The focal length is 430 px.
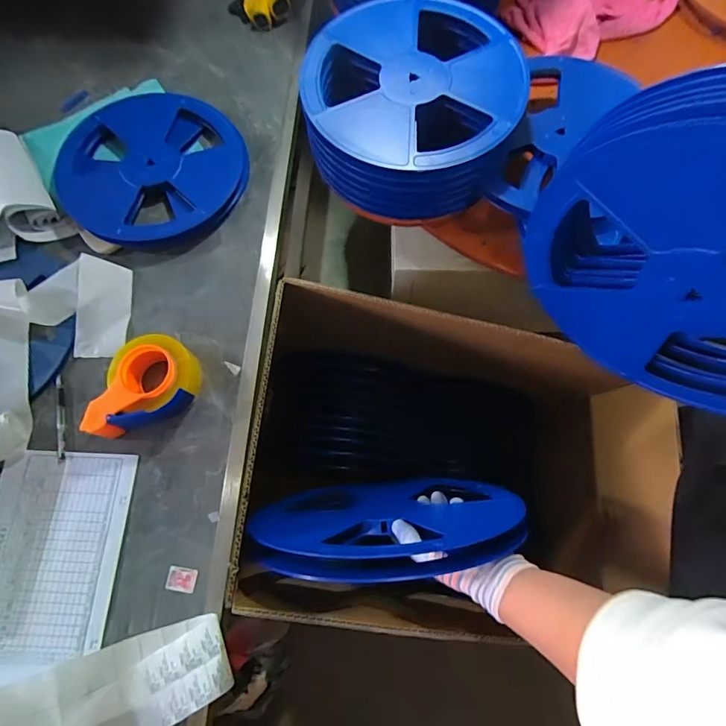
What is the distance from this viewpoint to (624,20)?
2.742ft

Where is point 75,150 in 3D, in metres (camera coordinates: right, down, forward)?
(-0.523, -0.386, 0.789)

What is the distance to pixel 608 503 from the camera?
2.242ft

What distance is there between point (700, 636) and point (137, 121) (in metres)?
1.046

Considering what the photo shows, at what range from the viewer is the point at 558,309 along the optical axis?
521mm

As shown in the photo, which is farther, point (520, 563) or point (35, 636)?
point (35, 636)

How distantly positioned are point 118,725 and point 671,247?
83.6 centimetres

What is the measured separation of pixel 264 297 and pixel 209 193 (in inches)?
8.71

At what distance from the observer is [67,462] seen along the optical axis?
66.5 cm

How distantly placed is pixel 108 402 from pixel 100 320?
0.574 ft

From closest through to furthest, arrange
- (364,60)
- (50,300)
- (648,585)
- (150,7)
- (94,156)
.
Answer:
(648,585) → (364,60) → (50,300) → (94,156) → (150,7)

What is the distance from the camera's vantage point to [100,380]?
2.365ft

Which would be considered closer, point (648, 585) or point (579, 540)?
point (648, 585)

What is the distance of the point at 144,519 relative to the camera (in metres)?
0.641

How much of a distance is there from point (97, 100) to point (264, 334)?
0.617m

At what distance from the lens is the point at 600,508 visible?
2.275ft

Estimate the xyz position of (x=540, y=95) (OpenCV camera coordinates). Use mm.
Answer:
(315, -477, 772)

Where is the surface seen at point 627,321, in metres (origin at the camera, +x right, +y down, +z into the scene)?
(0.287, -0.045, 0.471)

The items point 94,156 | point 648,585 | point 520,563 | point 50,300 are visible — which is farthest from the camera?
point 94,156

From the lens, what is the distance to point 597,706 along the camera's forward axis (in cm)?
27.4

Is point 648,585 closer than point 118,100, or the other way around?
point 648,585

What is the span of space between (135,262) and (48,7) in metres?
1.039

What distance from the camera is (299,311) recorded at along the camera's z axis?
2.340 feet
